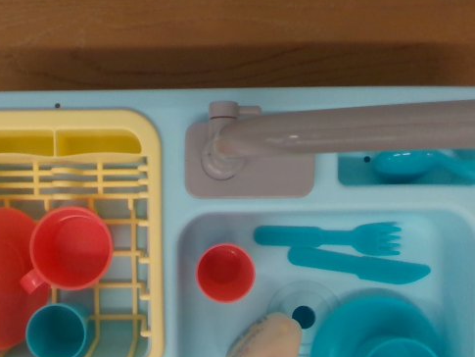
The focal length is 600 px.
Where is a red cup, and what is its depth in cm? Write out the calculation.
Position in the image: (225, 273)
Endpoints: (196, 273), (255, 273)
Apparent span = 255 - 196 = 59 px
Real span ≈ 4.3 cm
Distance = focal length × real span / apparent span = 600 × 4.3 / 59 = 43.7 cm
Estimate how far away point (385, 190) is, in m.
0.394
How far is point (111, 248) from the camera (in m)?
0.415
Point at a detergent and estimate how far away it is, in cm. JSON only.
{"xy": [265, 351], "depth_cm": 39.1}
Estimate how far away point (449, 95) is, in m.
0.402
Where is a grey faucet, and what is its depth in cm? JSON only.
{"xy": [318, 132], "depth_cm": 23.0}
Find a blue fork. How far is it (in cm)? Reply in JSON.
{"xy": [330, 235], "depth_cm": 45.7}
